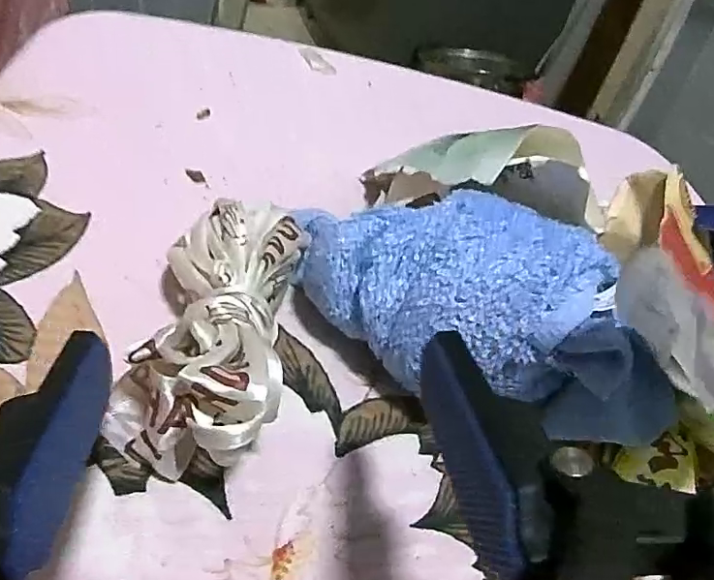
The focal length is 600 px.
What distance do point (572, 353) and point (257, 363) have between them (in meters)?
0.087

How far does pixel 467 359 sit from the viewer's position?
0.366ft

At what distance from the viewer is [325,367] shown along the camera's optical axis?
0.182 meters

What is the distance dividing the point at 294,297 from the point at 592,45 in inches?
41.11

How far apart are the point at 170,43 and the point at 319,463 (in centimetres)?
23.7

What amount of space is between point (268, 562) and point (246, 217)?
3.88 inches

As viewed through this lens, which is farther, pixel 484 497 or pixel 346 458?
pixel 346 458

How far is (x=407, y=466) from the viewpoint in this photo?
0.165 metres

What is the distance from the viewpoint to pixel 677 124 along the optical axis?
3.210 ft

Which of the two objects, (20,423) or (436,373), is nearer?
(20,423)

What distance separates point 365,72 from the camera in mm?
332

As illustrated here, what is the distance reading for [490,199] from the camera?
0.177 m

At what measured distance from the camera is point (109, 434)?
13.7cm

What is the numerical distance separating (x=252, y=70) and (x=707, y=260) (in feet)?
0.770

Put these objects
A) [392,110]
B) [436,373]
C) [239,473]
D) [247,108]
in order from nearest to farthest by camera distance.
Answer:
1. [436,373]
2. [239,473]
3. [247,108]
4. [392,110]

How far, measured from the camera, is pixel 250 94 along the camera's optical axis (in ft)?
0.905

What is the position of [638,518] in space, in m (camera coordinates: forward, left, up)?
(0.074, -0.041, -0.034)

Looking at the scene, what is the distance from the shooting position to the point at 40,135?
0.660 feet

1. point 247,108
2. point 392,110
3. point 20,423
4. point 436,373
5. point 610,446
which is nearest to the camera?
point 20,423

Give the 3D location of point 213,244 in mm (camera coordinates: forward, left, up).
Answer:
(166, 41, 13)

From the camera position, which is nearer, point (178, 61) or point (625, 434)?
point (625, 434)

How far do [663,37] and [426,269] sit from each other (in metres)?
0.978

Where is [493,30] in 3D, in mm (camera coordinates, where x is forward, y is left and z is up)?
(1209, -321, 559)
